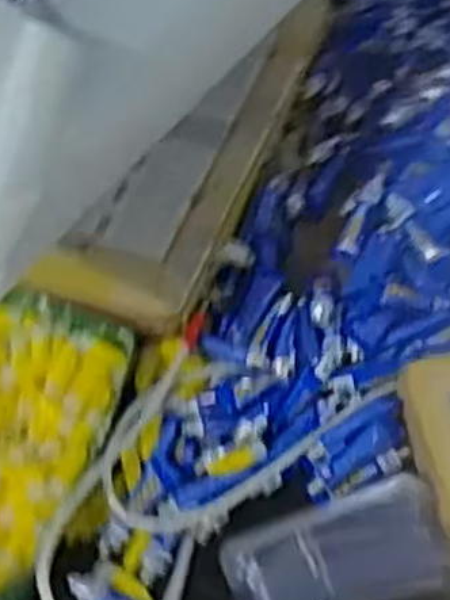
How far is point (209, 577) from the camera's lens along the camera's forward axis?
48.7 cm

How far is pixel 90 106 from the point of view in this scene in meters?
0.431

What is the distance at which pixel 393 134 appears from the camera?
632 mm

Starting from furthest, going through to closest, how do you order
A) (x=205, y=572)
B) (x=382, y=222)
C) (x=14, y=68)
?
1. (x=382, y=222)
2. (x=205, y=572)
3. (x=14, y=68)

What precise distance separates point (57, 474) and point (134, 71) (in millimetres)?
207

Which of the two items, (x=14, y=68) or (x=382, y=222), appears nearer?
(x=14, y=68)

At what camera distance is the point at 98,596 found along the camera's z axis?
475 millimetres

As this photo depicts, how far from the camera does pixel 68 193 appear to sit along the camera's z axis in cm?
43.5

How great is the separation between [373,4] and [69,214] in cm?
38.6

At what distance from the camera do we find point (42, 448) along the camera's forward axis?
0.525 metres

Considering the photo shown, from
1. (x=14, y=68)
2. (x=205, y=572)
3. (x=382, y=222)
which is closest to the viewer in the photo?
(x=14, y=68)

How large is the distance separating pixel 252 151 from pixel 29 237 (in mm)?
244

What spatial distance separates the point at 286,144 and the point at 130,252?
148 mm

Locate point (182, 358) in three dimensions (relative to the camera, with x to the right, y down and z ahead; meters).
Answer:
(-0.024, 0.034, 0.552)

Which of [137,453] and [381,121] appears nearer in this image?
[137,453]

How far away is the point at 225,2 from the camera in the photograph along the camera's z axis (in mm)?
513

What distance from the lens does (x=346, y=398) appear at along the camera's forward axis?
532 mm

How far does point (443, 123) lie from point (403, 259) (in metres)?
0.098

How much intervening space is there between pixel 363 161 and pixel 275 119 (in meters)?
0.065

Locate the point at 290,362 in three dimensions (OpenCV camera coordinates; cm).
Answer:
(3.7, 3.5, 53.7)

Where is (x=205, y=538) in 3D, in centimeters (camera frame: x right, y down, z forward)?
(-1.0, 12.6, 49.7)

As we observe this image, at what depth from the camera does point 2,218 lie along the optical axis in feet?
1.349
